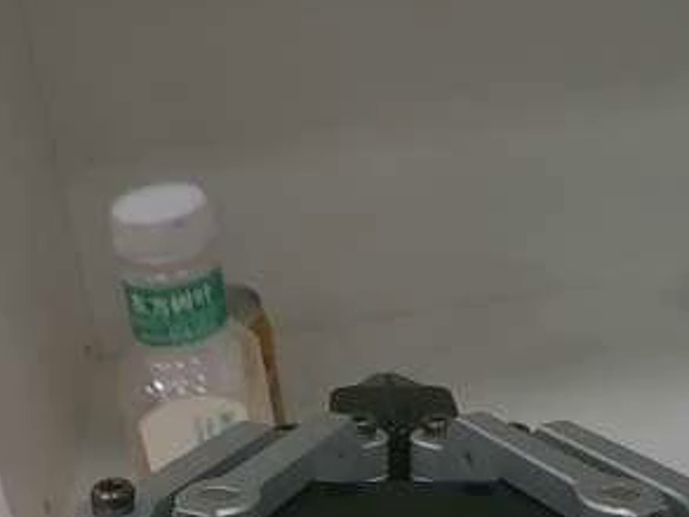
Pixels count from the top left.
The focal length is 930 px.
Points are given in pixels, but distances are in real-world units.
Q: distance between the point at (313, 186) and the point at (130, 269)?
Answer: 27.4 cm
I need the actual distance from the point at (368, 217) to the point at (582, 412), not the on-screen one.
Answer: 19.4 cm
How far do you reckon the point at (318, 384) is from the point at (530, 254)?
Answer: 18.4 cm
